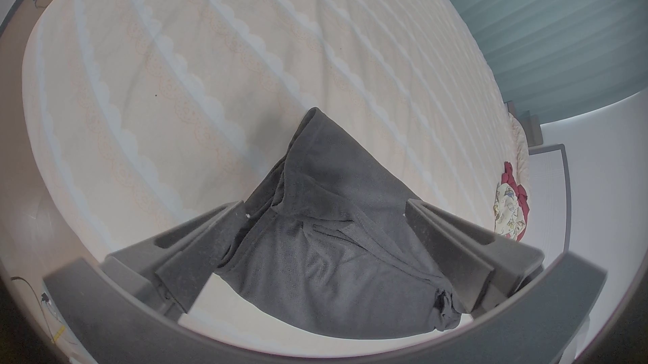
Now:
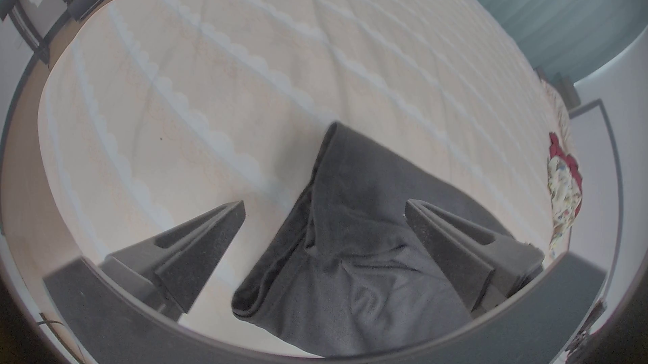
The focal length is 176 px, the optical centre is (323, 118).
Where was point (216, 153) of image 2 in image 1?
[207, 116]
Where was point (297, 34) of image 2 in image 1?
[296, 23]
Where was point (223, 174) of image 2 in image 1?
[211, 136]
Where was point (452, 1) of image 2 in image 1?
[443, 22]
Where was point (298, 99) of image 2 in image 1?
[286, 82]
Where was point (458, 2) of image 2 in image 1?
[448, 25]
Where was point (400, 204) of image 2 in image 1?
[357, 187]
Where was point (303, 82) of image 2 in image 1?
[294, 69]
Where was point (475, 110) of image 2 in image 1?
[436, 124]
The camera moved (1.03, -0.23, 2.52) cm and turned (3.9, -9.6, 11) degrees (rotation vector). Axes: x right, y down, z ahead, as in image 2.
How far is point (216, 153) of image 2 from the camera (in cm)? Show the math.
Match in image 1: (207, 116)
Lens distortion: too large to triangulate
Depth by eye ≈ 12.4 cm
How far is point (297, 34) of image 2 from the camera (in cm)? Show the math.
Match in image 1: (296, 23)
Lens distortion: too large to triangulate
Depth by eye ≈ 18.8 cm
